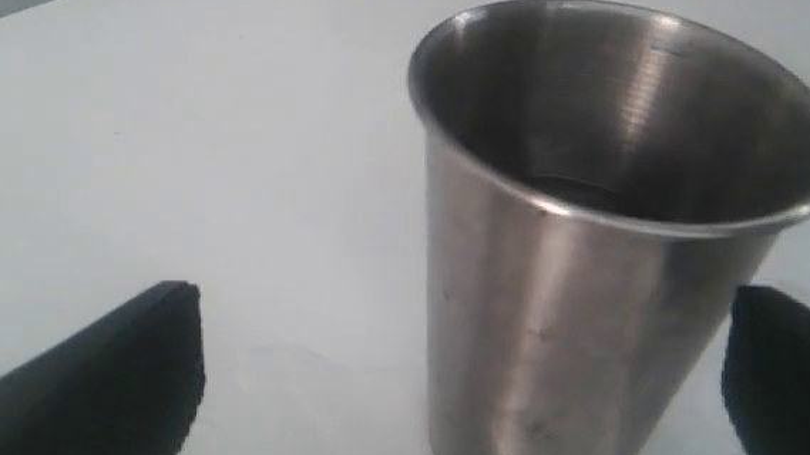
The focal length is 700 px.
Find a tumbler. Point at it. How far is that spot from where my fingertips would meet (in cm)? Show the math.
Where the fingertips would meet: pixel (462, 321), depth ≈ 12.0 cm
Tumbler: pixel (612, 253), depth ≈ 11.5 cm
Forward = object depth - fingertip depth = 11.5 - 12.0 = -0.5 cm
Right of the fingertips ≈ 2.4 cm
Down from the fingertips ≈ -1.2 cm
Straight-line distance = √(forward² + right² + down²) = √((-0.5)² + 2.4² + (-1.2)²) = 2.7 cm
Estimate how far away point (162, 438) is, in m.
0.105
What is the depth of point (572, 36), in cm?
17.2
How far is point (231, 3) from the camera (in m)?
0.427
